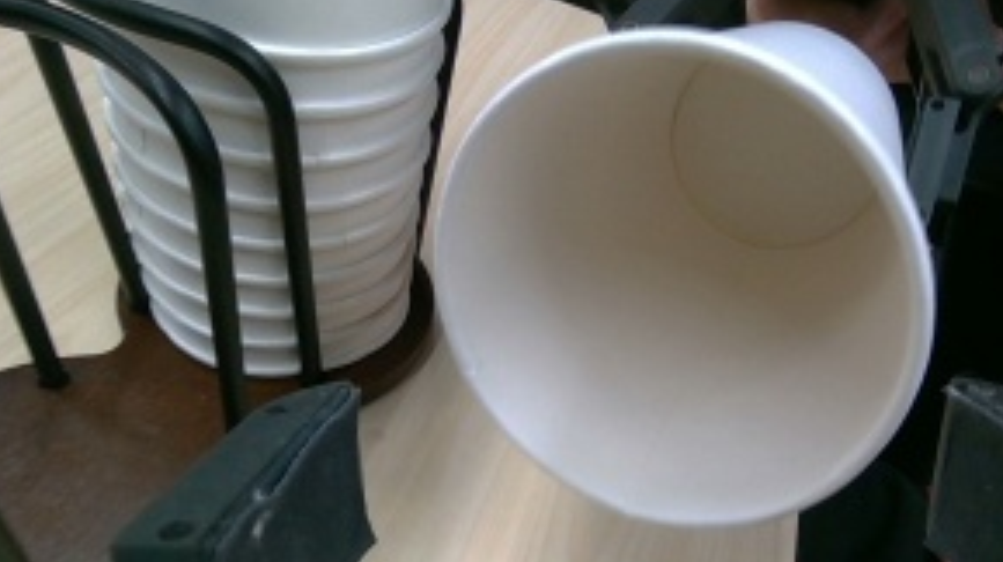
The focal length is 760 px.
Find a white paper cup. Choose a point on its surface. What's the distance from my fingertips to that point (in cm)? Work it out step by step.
Where the fingertips would meet: at (641, 425), depth ≈ 11.4 cm
White paper cup: at (685, 275), depth ≈ 18.9 cm
Ahead = object depth - fingertip depth = 18.9 - 11.4 = 7.5 cm
Right of the fingertips ≈ 1.8 cm
Down from the fingertips ≈ -3.2 cm
Straight-line distance = sqrt(ahead^2 + right^2 + down^2) = sqrt(7.5^2 + 1.8^2 + (-3.2)^2) = 8.4 cm
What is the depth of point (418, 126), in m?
0.21
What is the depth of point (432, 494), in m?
0.25
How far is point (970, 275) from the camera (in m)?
0.44
